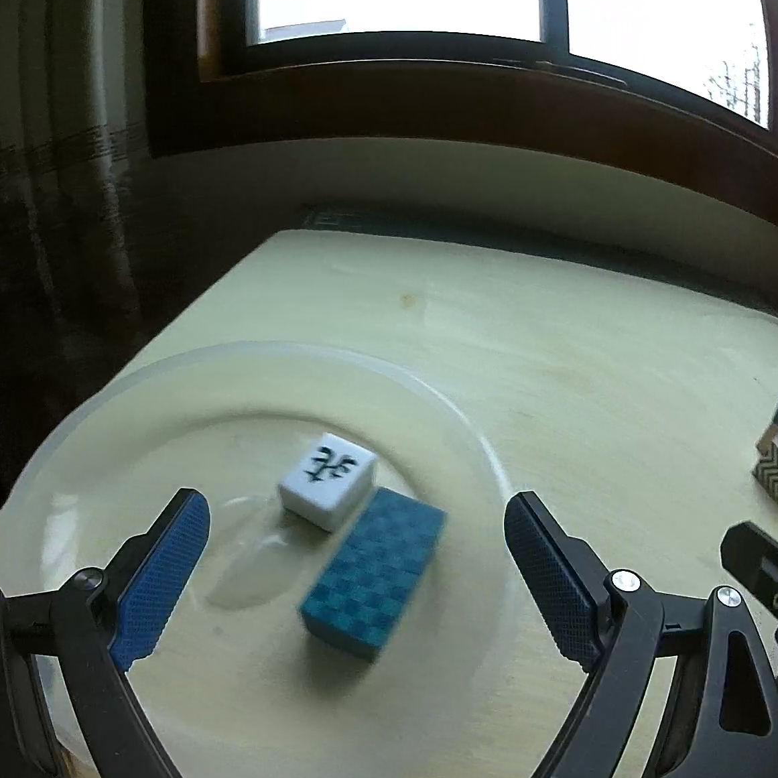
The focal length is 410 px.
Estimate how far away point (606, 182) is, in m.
0.437
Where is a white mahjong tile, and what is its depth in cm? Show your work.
Pixel: (328, 479)
Edges: (299, 515), (363, 447)
Span in pixels = √((363 − 299)² + (515 − 447)²) = 93 px
Real span ≈ 4.2 cm
Depth = focal length × real span / span in pixels = 410 × 4.2 / 93 = 18.5 cm
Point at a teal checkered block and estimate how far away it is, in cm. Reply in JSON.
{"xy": [374, 576], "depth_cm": 12.9}
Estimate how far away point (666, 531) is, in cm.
15.3
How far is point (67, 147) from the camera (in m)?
0.437
